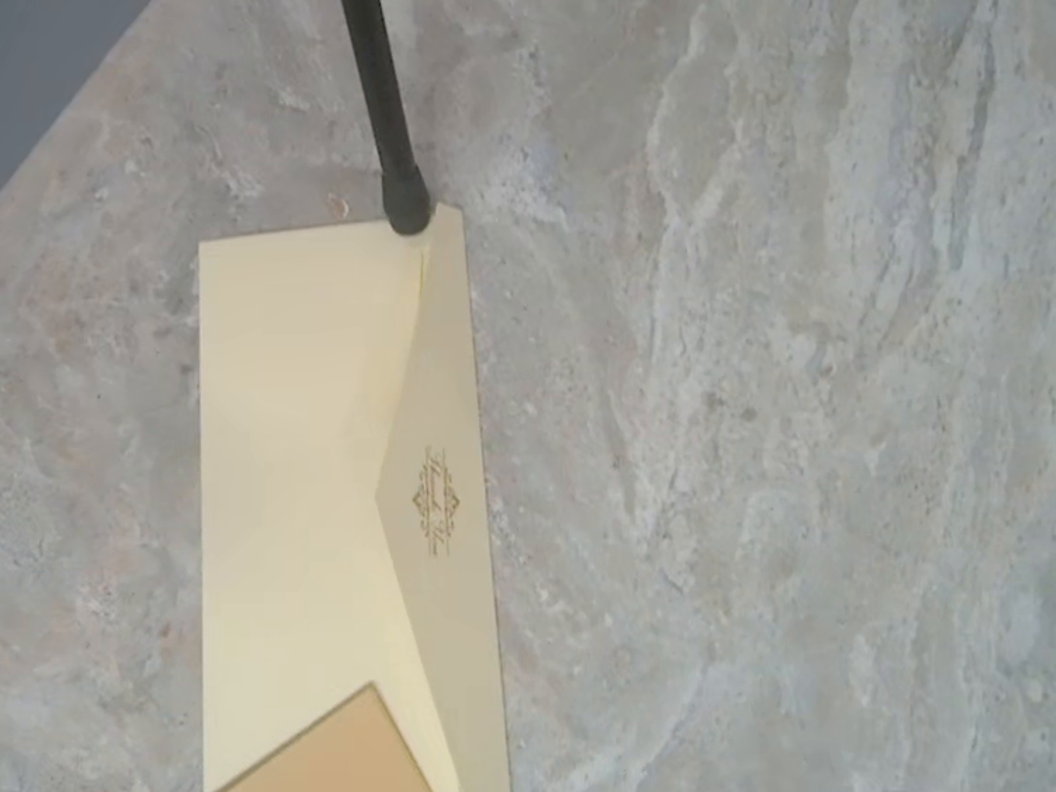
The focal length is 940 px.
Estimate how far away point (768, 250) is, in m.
0.374
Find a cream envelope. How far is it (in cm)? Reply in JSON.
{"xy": [343, 489], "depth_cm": 36.8}
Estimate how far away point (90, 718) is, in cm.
35.6
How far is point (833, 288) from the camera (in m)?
0.368
